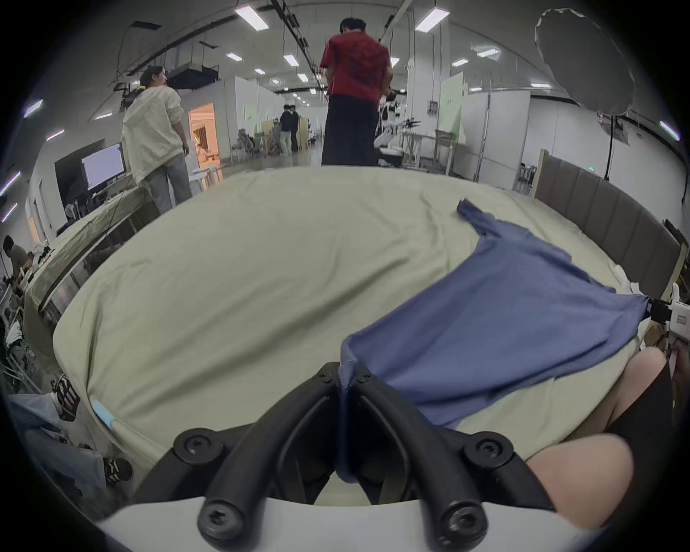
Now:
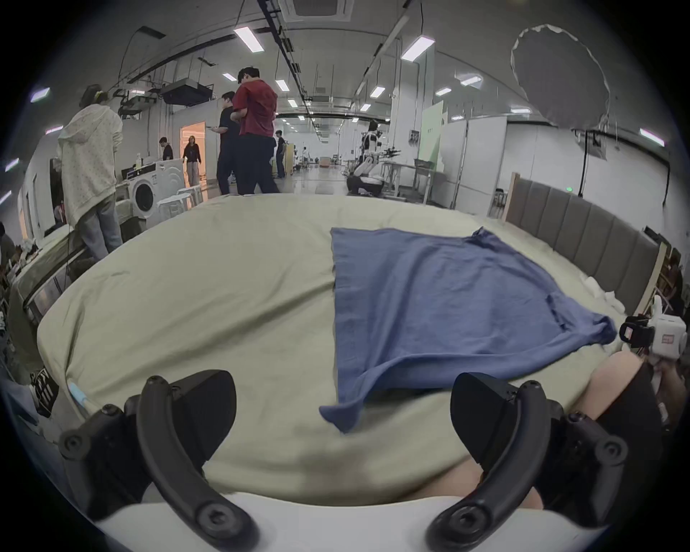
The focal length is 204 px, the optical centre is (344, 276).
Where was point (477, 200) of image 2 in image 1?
[501, 174]
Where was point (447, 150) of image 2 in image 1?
[469, 122]
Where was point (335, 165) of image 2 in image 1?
hidden
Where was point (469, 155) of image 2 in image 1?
[492, 127]
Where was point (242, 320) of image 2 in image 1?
[303, 310]
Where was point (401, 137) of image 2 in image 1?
[419, 107]
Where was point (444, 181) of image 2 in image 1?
[466, 153]
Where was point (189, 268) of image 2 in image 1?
[223, 252]
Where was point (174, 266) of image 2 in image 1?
[205, 251]
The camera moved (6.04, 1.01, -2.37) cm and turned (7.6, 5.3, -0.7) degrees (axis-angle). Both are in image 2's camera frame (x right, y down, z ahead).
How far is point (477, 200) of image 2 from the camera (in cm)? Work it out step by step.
Match in image 1: (501, 174)
Lens distortion: too large to triangulate
Estimated depth ≈ 263.2 cm
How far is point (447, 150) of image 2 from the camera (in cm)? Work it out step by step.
Match in image 1: (469, 122)
Lens distortion: too large to triangulate
Estimated depth ≈ 321.3 cm
